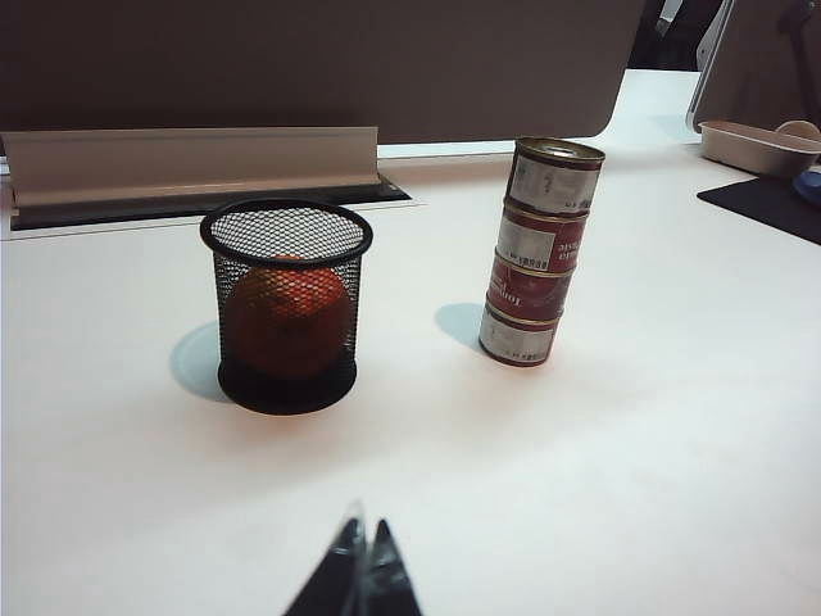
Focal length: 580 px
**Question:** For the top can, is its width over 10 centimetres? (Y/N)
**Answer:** N

